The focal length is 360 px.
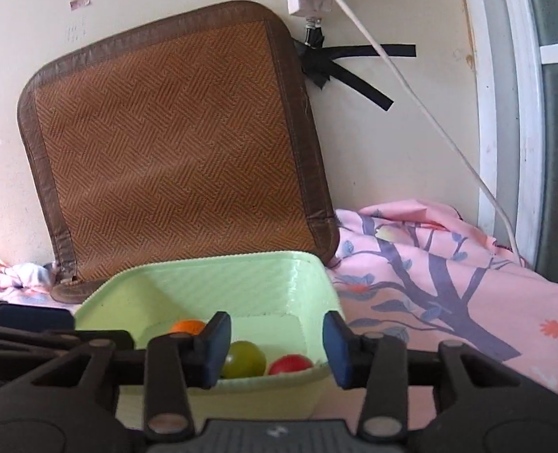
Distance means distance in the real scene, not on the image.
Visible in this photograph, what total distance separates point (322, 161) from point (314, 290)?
0.233m

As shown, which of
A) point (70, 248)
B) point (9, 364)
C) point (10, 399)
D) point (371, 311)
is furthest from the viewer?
point (70, 248)

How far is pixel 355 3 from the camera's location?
41.6 cm

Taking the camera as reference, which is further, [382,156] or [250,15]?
[382,156]

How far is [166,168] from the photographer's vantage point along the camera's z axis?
16.88 inches

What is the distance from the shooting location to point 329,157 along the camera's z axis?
0.468m

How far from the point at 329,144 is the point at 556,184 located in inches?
12.07

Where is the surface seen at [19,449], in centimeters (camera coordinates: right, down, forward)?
(-4.3, 3.6, 3.9)

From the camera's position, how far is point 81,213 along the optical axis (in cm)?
43.8

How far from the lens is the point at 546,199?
0.373 meters

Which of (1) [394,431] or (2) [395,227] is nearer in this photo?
(1) [394,431]

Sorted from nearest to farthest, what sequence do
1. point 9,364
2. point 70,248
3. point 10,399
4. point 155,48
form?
point 10,399
point 9,364
point 155,48
point 70,248

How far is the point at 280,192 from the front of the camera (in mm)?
447

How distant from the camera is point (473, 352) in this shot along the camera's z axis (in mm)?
80

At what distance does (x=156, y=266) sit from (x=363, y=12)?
0.411 m

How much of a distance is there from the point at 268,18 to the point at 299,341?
0.370m

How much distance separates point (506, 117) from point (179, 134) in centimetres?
44.3

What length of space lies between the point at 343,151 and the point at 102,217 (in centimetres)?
33.0

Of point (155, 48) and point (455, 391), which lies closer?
point (455, 391)

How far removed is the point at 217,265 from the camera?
30.3cm

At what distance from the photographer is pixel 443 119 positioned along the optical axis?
46.8 centimetres

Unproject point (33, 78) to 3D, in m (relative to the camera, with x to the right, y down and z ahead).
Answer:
(-0.338, -0.208, 0.388)

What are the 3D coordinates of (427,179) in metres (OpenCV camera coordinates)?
(0.213, -0.068, 0.488)
